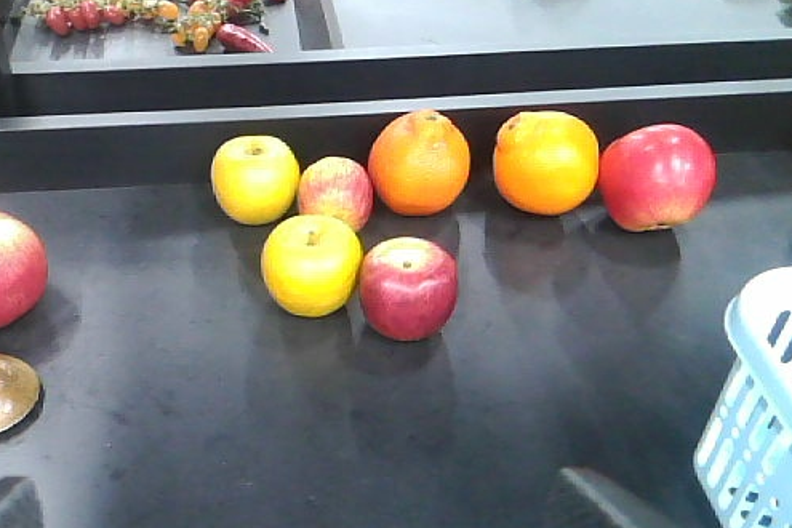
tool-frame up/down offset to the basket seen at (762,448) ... Down by 152 millimeters
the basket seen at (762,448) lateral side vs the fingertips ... Right
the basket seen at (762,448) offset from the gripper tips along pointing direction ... 276 millimeters
